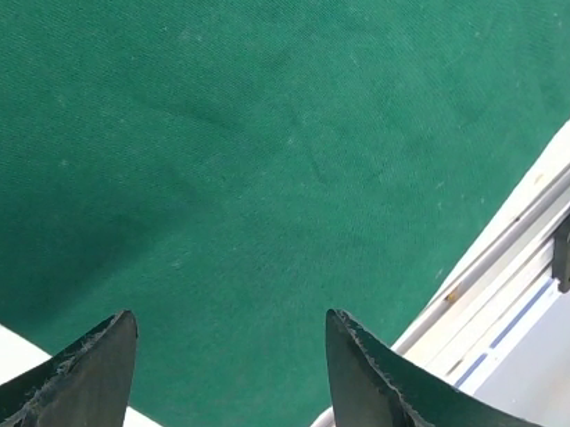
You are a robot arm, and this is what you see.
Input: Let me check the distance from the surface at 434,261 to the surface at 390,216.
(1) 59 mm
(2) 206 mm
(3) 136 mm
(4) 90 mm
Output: 1
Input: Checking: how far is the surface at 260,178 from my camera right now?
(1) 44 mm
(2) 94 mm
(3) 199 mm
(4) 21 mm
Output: 3
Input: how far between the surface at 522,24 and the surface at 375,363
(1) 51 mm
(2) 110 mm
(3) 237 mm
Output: 3
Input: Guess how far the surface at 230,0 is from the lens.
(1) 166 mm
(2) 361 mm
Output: 1
